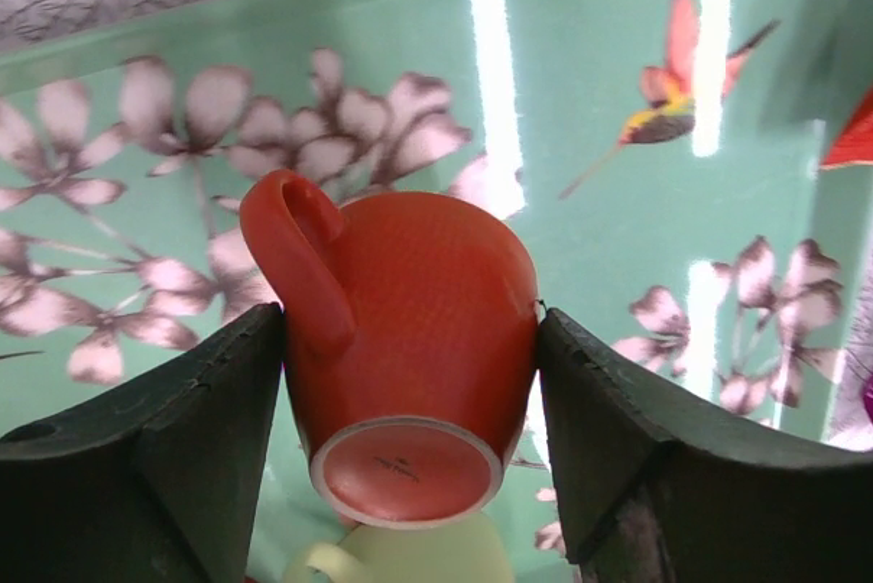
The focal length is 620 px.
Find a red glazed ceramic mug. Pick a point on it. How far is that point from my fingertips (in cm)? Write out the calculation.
Where the fingertips would meet: pixel (407, 321), depth ~ 14.9 cm
Red glazed ceramic mug: pixel (416, 279), depth ~ 12.2 cm
Forward = object depth - fingertip depth = 12.2 - 14.9 = -2.7 cm
Right of the fingertips ~ 0.2 cm
Down from the fingertips ~ -1.1 cm
Straight-line distance = sqrt(forward**2 + right**2 + down**2) = sqrt((-2.7)**2 + 0.2**2 + (-1.1)**2) = 2.9 cm
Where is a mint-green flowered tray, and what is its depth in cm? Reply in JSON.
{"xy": [612, 48], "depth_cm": 18.6}
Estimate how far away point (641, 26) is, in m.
0.184
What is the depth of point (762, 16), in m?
0.190
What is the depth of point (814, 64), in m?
0.202
